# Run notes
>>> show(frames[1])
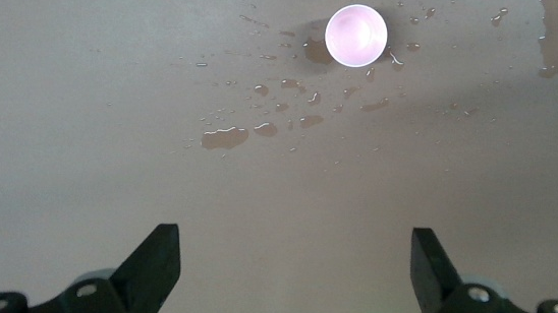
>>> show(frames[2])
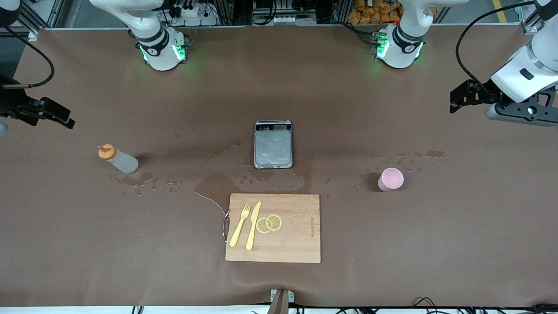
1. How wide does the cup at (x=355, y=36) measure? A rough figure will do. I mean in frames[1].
Edge to edge, the cup at (x=355, y=36) spans 79 millimetres.
